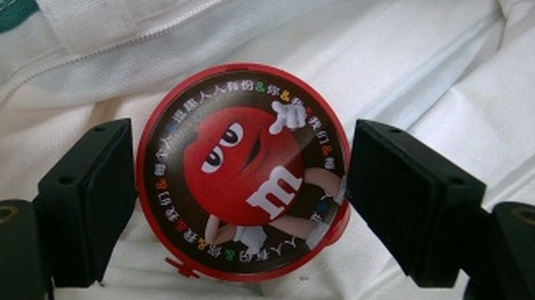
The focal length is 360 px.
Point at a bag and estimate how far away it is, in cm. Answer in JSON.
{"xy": [417, 31], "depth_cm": 18.8}
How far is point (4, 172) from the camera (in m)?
0.124
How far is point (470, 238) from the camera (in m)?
0.069
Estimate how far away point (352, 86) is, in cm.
18.4
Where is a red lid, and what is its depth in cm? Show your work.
Location: (243, 158)
Edge pixels: (242, 64), (242, 281)
Size in pixels = 281 - 64 = 217 px
Physical size ≈ 6.3 cm
Depth = focal length × physical size / size in pixels = 360 × 6.3 / 217 = 10.5 cm
